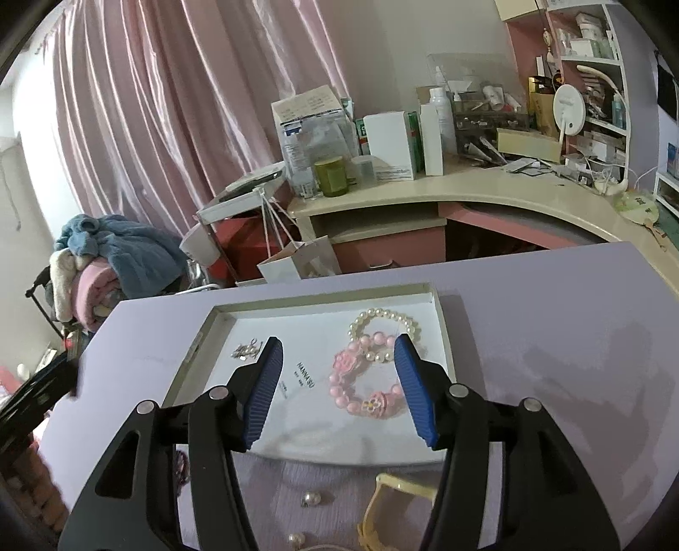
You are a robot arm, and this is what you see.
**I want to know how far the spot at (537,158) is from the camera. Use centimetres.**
Depth: 56.7 centimetres.

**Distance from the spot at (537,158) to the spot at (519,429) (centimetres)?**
85.3 centimetres or so.

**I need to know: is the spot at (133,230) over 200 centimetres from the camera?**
No.

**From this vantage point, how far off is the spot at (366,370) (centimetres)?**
24.1 centimetres, roughly.

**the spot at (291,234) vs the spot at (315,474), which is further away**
My answer is the spot at (291,234).

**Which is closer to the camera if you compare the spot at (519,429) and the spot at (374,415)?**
The spot at (519,429) is closer to the camera.

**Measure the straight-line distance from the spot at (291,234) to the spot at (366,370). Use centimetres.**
roughly 51.1 centimetres

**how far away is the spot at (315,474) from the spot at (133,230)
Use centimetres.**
Straight line: 123.3 centimetres.

